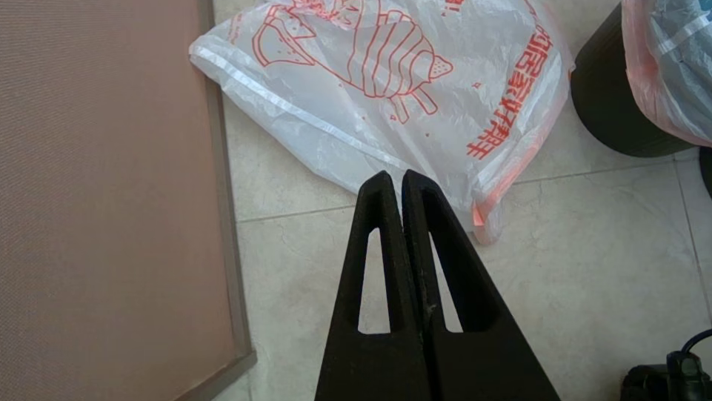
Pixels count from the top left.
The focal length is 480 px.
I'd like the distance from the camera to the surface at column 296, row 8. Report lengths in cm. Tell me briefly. 61.6cm, roughly.
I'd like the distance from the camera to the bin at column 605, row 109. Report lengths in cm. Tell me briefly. 61.1cm, roughly.
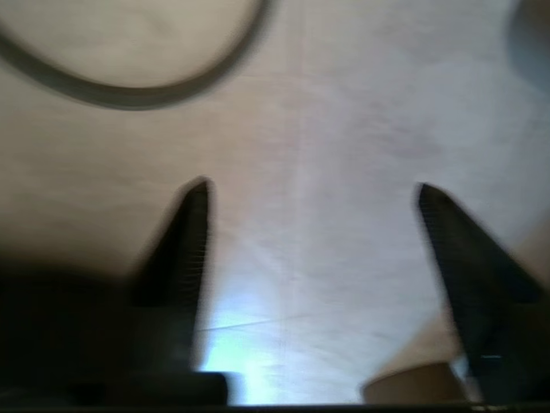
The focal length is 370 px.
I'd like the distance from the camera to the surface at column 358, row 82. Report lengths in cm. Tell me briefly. 38.4cm, roughly.
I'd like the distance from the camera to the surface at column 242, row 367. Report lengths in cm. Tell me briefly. 79.1cm, roughly.
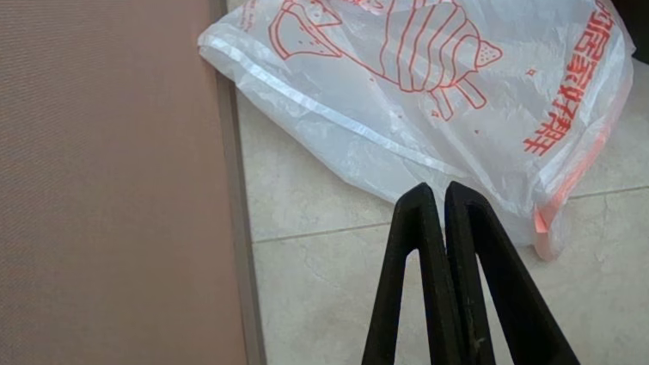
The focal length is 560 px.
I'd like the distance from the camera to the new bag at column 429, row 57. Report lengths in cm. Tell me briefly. 62.2cm, roughly.
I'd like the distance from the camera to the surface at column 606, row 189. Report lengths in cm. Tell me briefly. 64.1cm, roughly.
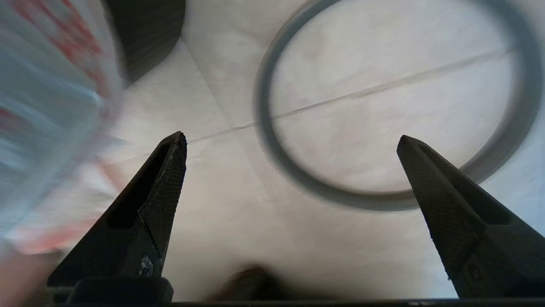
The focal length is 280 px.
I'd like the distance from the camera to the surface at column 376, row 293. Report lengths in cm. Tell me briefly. 47.6cm, roughly.
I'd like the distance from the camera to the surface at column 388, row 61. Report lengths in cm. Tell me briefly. 25.3cm, roughly.
